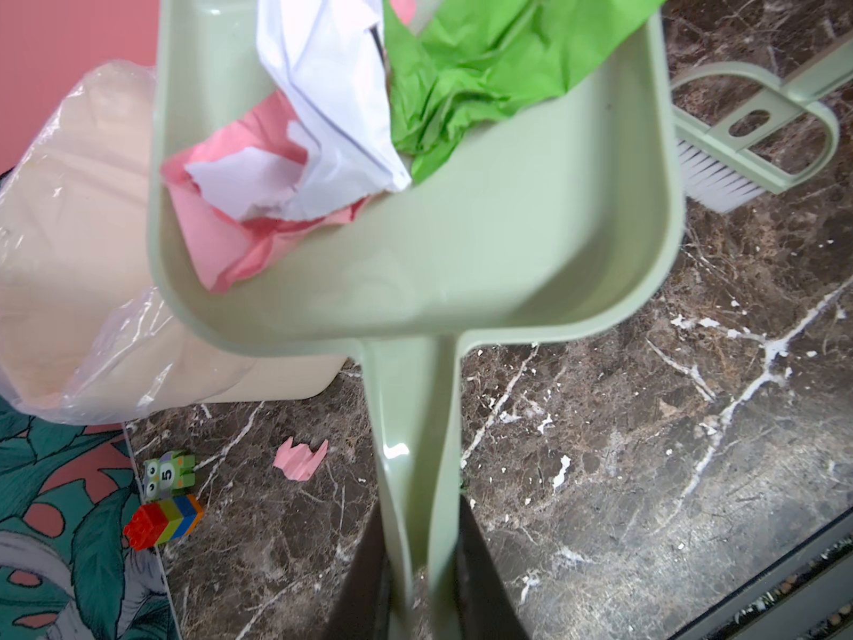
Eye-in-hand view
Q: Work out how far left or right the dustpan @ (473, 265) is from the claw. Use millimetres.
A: right 15 millimetres
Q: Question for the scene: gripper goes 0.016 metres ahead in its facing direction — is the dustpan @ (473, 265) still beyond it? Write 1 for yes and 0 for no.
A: 1
